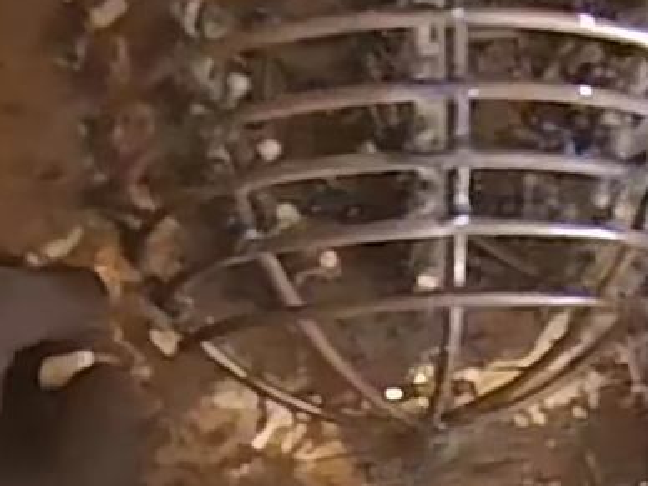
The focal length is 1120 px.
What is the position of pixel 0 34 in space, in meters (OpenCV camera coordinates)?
(-0.113, -0.073, 0.414)

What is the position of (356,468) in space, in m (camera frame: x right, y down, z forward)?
(0.012, 0.084, 0.414)

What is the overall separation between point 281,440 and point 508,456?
0.283 feet

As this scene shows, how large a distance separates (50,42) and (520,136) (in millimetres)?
174

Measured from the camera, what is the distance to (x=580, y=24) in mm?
329

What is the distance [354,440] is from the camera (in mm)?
415

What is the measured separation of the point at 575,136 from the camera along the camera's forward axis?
430mm

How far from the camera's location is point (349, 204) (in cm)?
42.8

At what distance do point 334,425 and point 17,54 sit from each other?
0.17 metres

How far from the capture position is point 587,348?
42.7 centimetres

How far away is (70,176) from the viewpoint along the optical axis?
0.42 metres

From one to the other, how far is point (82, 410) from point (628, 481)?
0.677 ft

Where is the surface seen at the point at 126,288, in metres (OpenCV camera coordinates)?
(-0.071, 0.017, 0.414)

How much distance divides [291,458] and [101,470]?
81 millimetres

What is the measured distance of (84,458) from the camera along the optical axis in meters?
0.35

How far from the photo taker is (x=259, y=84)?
42.9 cm

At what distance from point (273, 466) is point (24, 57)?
0.17 m

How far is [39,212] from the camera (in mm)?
419
